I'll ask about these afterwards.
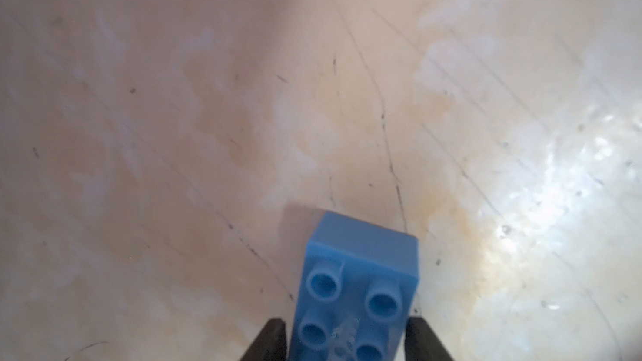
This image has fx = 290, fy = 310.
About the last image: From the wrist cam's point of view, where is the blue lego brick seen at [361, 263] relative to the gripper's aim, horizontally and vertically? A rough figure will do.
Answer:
Right 0 centimetres, up 3 centimetres
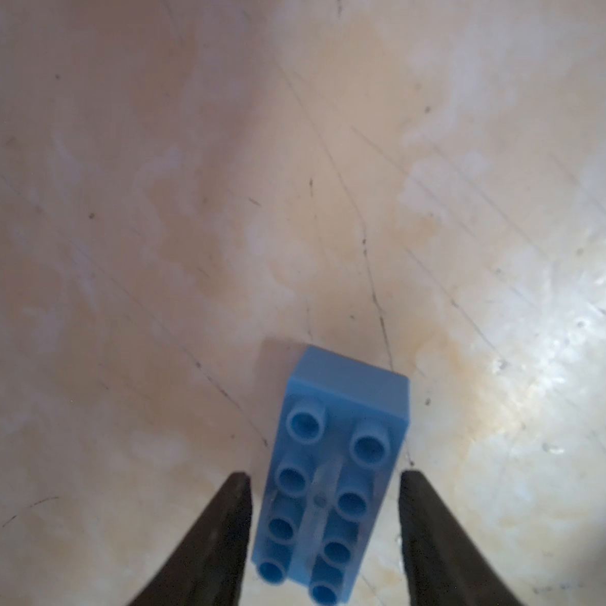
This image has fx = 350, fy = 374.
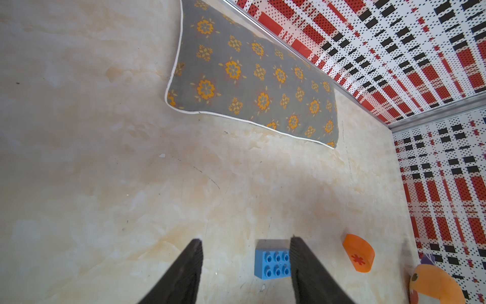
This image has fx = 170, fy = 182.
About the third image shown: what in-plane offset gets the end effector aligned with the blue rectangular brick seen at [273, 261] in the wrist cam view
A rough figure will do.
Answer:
Right 4 centimetres, down 15 centimetres
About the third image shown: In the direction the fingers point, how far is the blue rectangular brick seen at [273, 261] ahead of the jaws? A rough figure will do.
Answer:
Approx. 9 centimetres
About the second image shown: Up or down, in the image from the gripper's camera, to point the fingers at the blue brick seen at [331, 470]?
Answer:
Up
